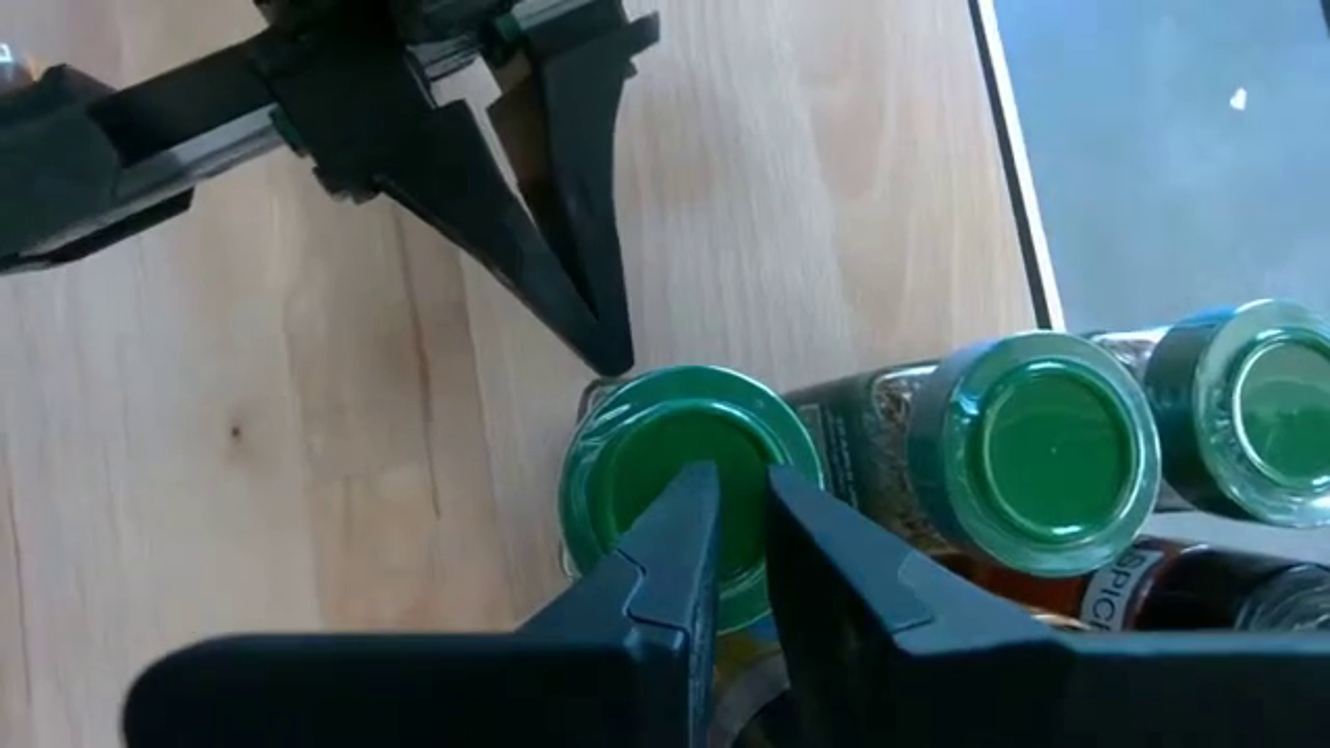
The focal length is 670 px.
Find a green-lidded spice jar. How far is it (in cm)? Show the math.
Location: (990, 447)
Edges: (957, 354), (1010, 566)
Span in pixels = √((1010 − 957)² + (566 − 354)²) = 219 px
Physical span ≈ 3.8 cm
Depth = focal length × physical span ÷ span in pixels = 670 × 3.8 ÷ 219 = 11.6 cm
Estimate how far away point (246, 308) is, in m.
0.243
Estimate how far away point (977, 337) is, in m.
0.235
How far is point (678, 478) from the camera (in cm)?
9.8
